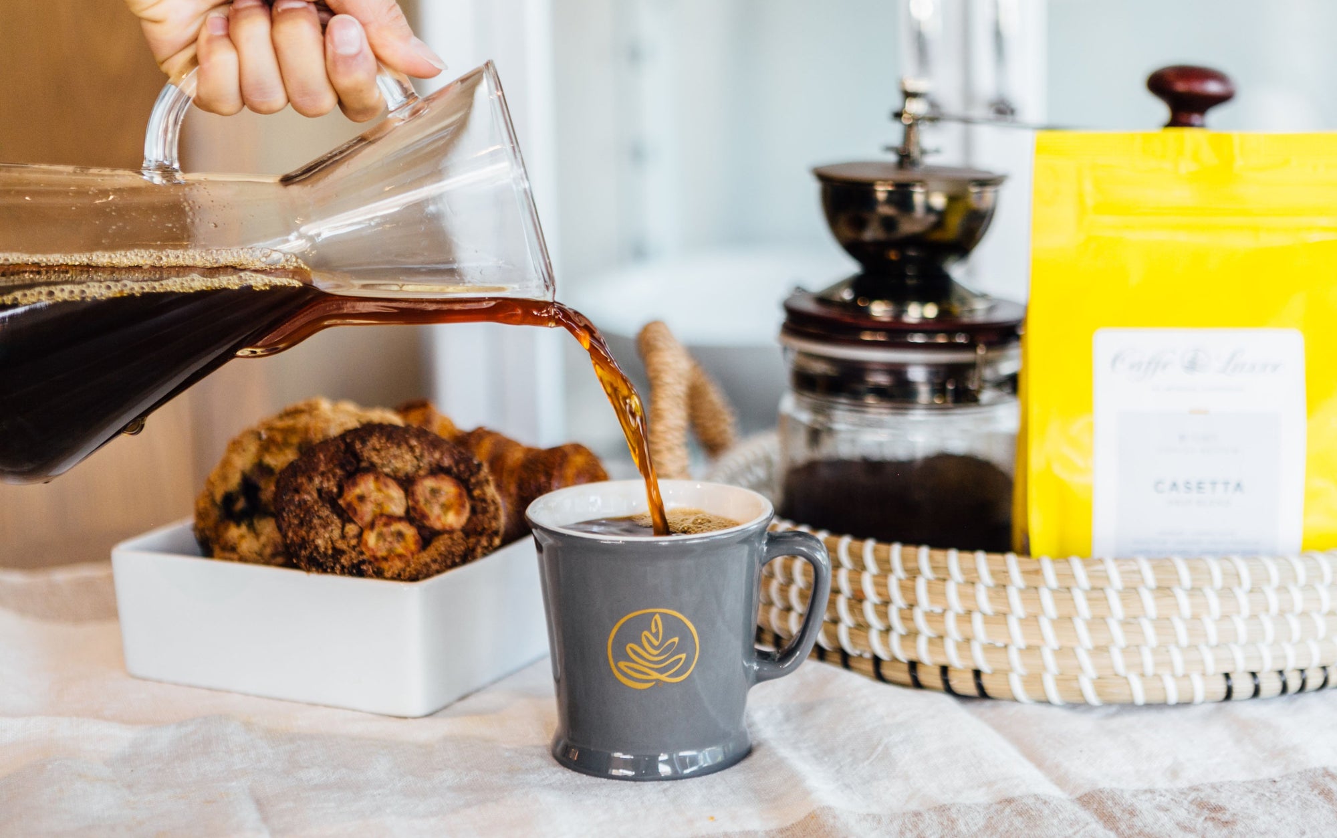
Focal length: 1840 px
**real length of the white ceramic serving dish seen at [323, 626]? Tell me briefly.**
around 16.9 centimeters

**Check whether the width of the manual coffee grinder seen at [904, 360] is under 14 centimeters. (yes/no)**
yes

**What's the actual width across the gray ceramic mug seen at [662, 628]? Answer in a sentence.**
It's about 9.6 centimeters across.

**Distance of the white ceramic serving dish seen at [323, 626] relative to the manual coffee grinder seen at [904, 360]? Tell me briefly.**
Close to 25.6 centimeters.

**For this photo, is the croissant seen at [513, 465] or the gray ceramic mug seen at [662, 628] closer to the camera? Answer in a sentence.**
The gray ceramic mug is closer to the camera.

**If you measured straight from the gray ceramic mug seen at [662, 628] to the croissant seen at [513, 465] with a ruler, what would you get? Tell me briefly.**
About 16.4 centimeters.

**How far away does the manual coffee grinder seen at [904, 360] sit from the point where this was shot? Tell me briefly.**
Approximately 75.1 centimeters.

